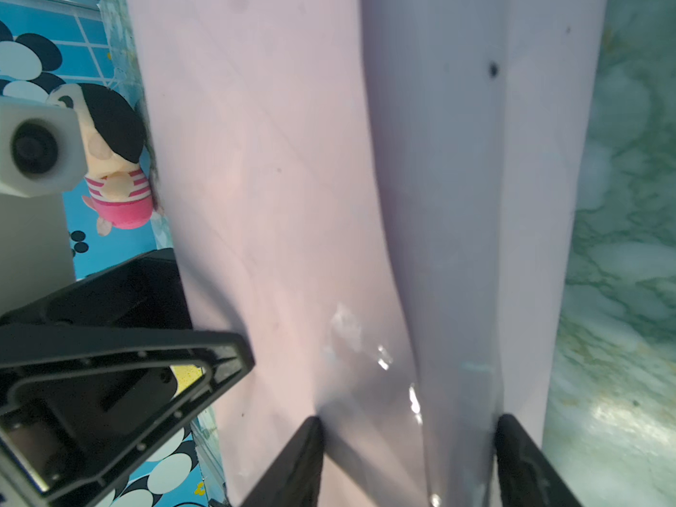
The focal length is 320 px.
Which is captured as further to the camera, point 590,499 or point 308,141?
point 590,499

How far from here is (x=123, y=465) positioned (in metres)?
0.136

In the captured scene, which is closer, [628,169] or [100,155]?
[628,169]

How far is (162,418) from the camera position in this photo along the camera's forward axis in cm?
13.7

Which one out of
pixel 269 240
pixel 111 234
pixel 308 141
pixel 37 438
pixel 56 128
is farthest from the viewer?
pixel 111 234

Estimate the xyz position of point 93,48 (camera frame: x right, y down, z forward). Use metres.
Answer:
(-0.373, -0.299, 0.585)

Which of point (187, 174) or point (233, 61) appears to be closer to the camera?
point (233, 61)

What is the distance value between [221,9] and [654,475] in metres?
0.172

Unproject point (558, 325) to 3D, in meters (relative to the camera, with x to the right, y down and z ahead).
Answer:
(0.079, 0.025, 0.104)

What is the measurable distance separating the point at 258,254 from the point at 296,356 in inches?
1.14

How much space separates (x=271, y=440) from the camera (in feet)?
0.426

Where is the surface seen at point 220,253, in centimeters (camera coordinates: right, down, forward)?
(-3.7, 0.0, 11.5)

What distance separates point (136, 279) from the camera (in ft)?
0.606

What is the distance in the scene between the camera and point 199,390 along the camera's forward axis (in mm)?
137

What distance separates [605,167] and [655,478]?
0.097 meters

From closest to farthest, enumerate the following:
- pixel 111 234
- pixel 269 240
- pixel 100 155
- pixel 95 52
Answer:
1. pixel 269 240
2. pixel 100 155
3. pixel 95 52
4. pixel 111 234

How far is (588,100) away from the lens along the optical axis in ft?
0.275

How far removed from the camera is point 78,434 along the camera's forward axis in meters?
0.139

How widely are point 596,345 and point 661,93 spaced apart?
2.91 inches

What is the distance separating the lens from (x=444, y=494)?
0.245 feet

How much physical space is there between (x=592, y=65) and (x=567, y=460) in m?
0.131

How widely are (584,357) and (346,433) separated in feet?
0.277

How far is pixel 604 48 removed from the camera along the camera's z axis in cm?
8.0
